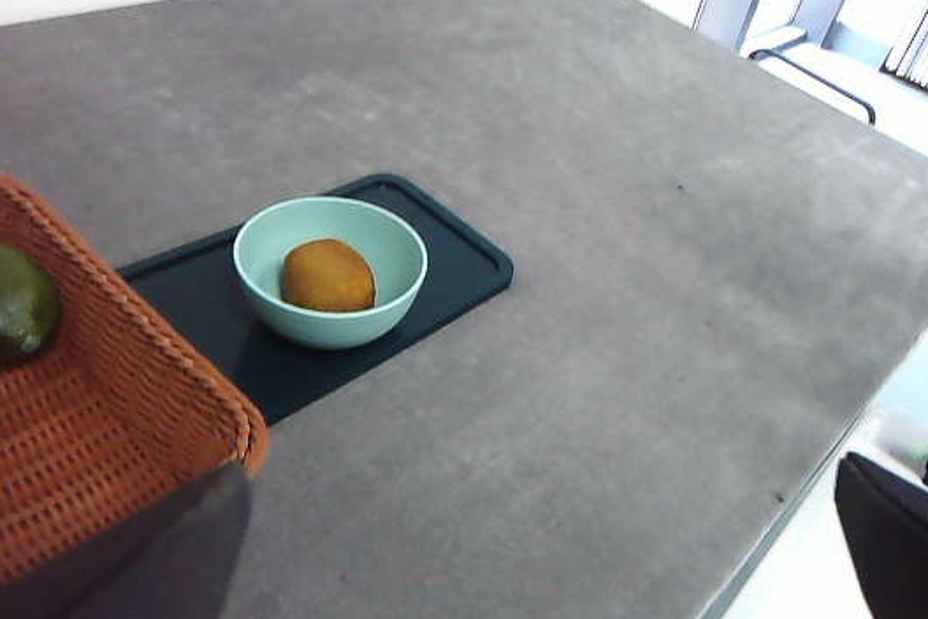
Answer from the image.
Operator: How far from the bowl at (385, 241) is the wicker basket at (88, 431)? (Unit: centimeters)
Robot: about 22 cm
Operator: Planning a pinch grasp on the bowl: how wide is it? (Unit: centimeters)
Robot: about 12 cm
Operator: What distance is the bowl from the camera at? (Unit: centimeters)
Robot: about 56 cm
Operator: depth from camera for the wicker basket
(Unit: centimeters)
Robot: about 44 cm
